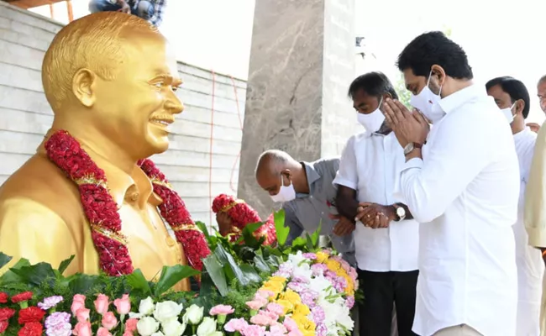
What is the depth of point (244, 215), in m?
2.797
